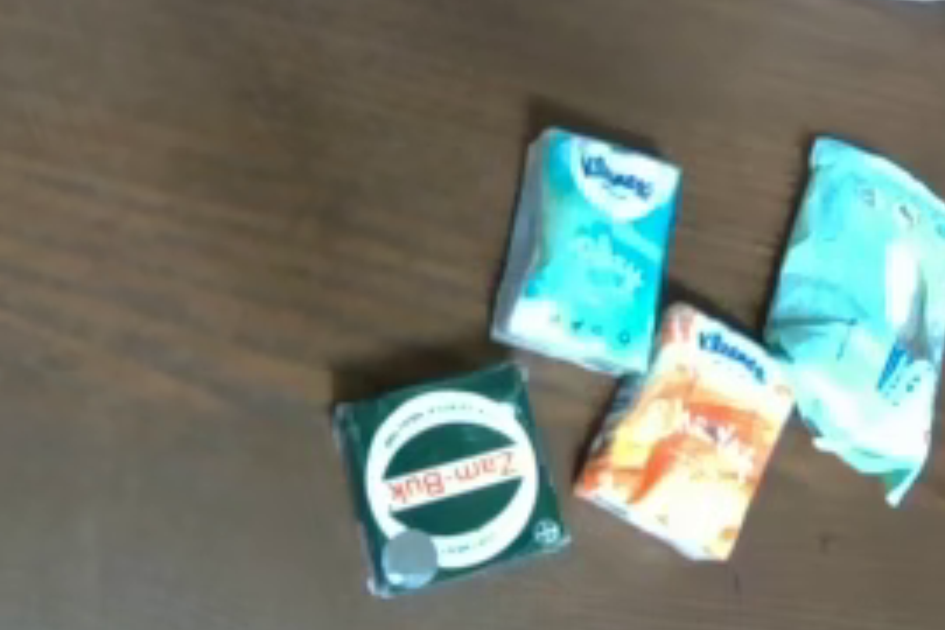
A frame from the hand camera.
### To get the teal pouch out of the picture by the longest sideways route, do I slide it left or right?
left

### If I want a cropped picture showing the teal pouch without the blue tissue pack, should I cut from the left or right side?
left

